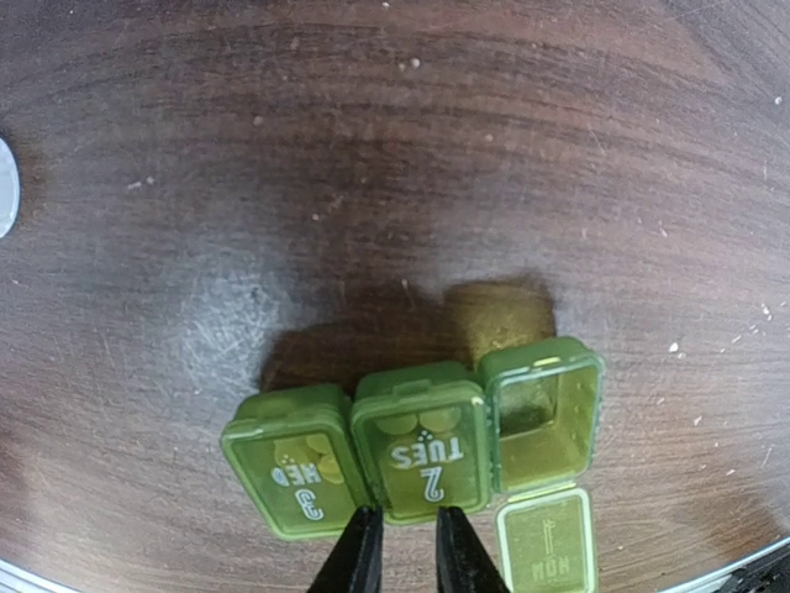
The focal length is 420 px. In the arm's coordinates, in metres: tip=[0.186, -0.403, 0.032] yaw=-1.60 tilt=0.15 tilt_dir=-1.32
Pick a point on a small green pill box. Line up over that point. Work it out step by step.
Small green pill box: at (286, 444)
Going straight down, the gripper lands at: (409, 520)
Error right in the picture ≈ -0.026 m
Error up in the picture ≈ 0.027 m
Picture right, in the arm's axes = (cos(yaw), sin(yaw)) = (cos(-1.60), sin(-1.60)) = (-0.029, -1.000)
Picture up, in the arm's axes = (-sin(yaw), cos(yaw)) = (1.000, -0.029)
Move = error right * picture right + error up * picture up = -0.026 * (-0.029, -1.000) + 0.027 * (1.000, -0.029) = (0.028, 0.025) m
New position = tip + move = (0.186, -0.403) + (0.028, 0.025) = (0.214, -0.378) m
Length of the move = sqrt(0.028^2 + 0.025^2) = 0.038 m
Lined up already (within 0.02 m)? 0.038 >= 0.02, so no
